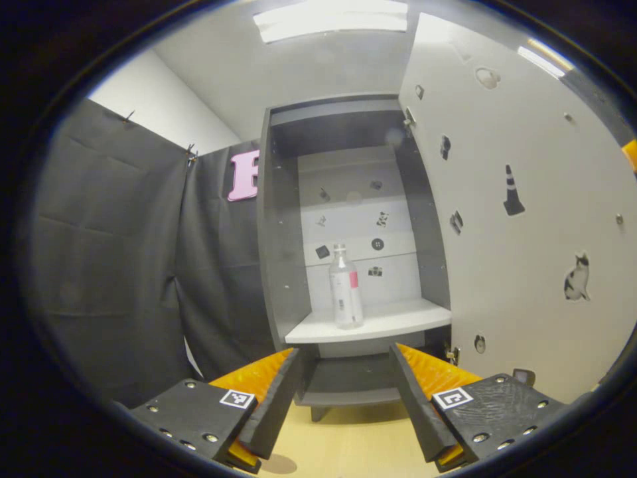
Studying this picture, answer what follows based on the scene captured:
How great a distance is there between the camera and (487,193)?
0.207 meters

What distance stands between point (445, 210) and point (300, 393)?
57.8 centimetres

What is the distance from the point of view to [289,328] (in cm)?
45.7

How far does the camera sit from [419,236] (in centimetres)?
60.6

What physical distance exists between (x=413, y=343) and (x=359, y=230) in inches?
19.34

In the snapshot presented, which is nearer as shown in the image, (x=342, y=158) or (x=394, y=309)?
(x=394, y=309)

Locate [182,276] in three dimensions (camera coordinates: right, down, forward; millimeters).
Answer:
(-767, 229, 999)

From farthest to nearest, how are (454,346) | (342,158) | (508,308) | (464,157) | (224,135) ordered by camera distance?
1. (224,135)
2. (342,158)
3. (454,346)
4. (464,157)
5. (508,308)

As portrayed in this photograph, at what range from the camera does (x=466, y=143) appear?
0.731 feet

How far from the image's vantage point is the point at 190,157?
1.264m

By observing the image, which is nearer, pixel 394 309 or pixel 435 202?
pixel 435 202

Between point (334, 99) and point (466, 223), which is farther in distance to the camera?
point (334, 99)

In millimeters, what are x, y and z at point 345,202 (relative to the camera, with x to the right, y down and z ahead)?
(95, -148, 750)

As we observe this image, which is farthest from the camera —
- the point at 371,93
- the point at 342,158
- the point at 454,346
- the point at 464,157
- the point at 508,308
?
the point at 342,158

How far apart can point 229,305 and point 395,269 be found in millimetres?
809

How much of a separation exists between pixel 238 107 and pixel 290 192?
2417 millimetres

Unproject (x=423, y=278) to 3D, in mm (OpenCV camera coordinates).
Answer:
(332, 145, 609)

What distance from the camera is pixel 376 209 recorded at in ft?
2.365

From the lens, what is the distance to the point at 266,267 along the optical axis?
0.418 metres

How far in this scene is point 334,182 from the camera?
0.772 metres

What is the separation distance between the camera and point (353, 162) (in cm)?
77.0

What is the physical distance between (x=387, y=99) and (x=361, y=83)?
2040 millimetres

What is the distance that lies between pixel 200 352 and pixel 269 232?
1066 millimetres
